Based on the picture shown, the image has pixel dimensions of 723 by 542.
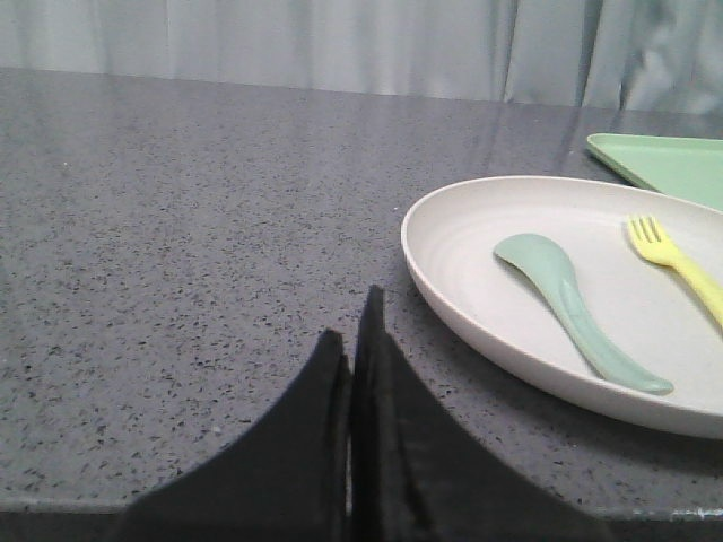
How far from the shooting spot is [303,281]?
294 millimetres

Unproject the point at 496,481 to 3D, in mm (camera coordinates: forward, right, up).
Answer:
(67, 16, -28)

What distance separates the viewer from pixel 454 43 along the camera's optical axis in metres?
0.727

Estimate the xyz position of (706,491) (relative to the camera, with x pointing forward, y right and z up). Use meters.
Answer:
(0.188, 0.116, -0.083)

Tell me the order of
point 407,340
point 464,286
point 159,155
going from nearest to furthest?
point 407,340 → point 464,286 → point 159,155

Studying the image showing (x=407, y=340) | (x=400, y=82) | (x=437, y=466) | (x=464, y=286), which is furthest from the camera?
(x=400, y=82)

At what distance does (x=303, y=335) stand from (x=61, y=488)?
0.354ft

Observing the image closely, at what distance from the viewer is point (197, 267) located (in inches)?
11.79

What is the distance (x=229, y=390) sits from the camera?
216 mm

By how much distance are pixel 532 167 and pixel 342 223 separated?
0.733ft

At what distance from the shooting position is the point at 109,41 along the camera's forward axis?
2.305 feet

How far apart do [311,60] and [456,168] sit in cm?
33.7

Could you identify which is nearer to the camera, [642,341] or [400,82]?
[642,341]

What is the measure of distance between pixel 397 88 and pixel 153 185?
44.0 cm

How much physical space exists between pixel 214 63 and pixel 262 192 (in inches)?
15.54

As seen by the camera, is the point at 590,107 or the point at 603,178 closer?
the point at 603,178

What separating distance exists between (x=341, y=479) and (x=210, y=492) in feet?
0.090

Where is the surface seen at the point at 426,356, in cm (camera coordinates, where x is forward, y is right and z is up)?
(24.3, 2.8, -4.8)

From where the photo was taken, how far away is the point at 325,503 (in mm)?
61

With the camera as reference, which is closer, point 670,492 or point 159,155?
point 670,492

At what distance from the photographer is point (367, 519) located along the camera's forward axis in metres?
0.080

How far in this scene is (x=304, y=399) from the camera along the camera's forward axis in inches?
3.44

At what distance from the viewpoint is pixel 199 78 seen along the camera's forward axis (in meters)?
0.729
